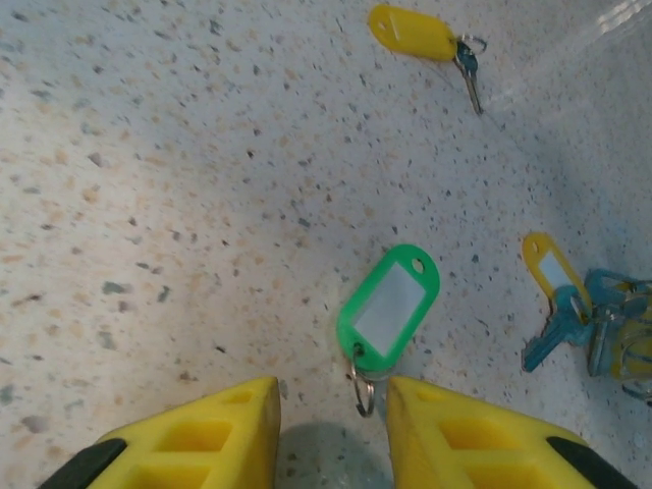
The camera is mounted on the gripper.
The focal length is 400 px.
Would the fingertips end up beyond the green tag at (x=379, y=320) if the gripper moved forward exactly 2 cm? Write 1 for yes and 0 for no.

0

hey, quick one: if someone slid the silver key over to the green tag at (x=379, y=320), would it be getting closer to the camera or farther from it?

Closer

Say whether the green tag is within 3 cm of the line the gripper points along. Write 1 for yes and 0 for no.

1

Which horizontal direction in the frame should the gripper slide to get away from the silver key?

Left

